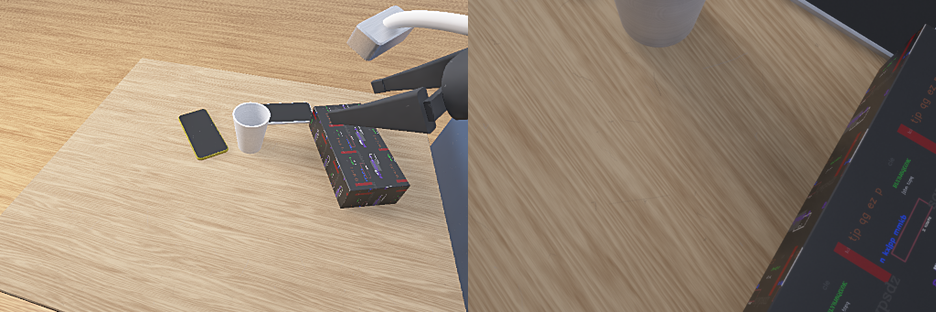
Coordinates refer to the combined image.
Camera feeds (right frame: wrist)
(1) Does the end effector have to travel left to line up with the box?
[1] Yes [2] No
Solution: 2
